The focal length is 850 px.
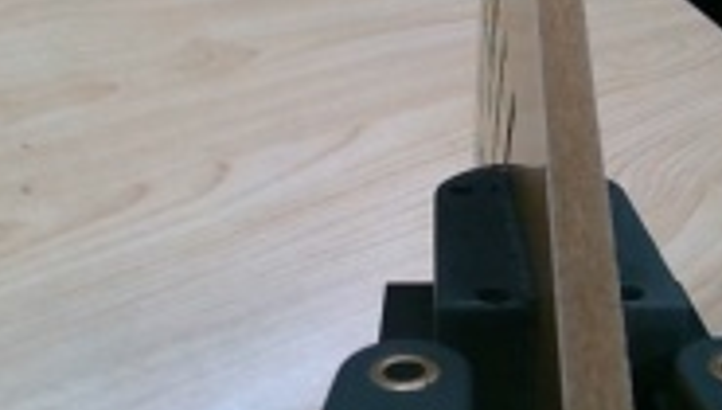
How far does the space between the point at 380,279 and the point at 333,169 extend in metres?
0.058

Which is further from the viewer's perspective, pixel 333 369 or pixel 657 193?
pixel 657 193

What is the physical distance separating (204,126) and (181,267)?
0.074 m

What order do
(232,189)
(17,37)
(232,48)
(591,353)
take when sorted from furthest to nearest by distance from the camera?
(232,48)
(17,37)
(232,189)
(591,353)

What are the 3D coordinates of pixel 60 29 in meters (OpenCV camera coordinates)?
(-0.129, -0.076, 0.378)

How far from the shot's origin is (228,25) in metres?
0.406

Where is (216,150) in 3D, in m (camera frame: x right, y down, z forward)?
(-0.057, -0.022, 0.349)

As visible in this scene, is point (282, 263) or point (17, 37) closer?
point (282, 263)

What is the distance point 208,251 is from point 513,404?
0.794 feet

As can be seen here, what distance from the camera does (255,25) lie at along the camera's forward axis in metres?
0.410

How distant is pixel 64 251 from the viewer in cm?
29.9

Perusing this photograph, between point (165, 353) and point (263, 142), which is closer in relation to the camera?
point (165, 353)

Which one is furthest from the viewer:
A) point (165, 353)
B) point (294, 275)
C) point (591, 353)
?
point (294, 275)

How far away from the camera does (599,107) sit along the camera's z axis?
42.6cm

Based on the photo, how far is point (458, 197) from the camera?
0.107m

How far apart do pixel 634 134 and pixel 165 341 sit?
25.4 centimetres

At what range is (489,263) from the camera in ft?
0.289

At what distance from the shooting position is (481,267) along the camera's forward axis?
8.7 cm

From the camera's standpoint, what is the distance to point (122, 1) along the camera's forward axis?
400 millimetres

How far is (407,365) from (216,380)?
21.3 centimetres

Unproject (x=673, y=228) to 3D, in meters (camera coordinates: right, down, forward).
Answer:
(0.142, 0.011, 0.375)

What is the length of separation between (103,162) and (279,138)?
71mm

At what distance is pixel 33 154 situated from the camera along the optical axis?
1.071 ft
